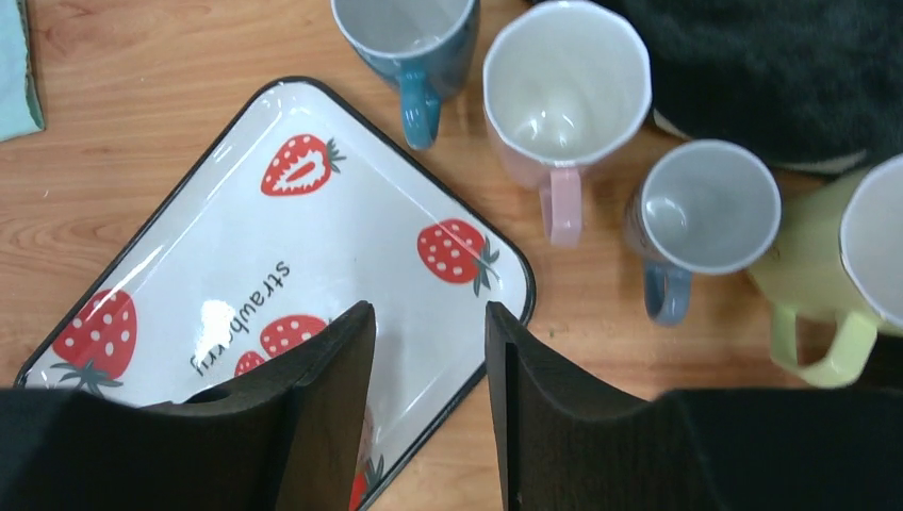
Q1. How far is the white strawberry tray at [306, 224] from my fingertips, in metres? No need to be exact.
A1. 0.23 m

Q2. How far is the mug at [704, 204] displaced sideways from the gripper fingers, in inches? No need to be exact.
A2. Right 7 in

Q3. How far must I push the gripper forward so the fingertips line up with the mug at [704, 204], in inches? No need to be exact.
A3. 5 in

